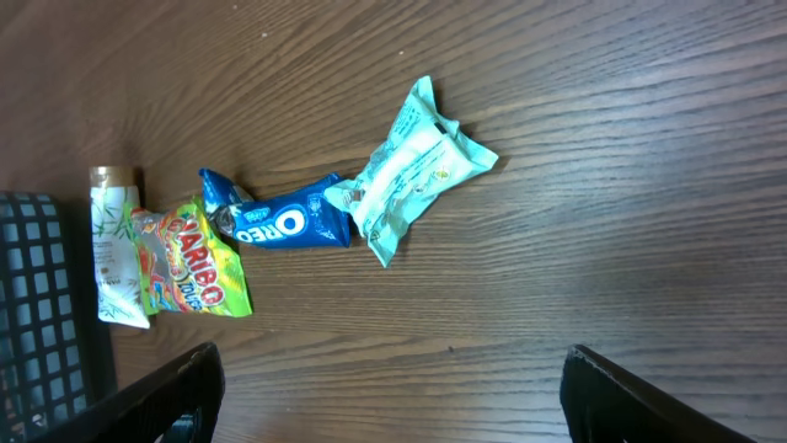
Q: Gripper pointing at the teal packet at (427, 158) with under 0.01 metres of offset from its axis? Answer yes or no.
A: no
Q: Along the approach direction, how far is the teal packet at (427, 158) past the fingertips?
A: ~0.183 metres
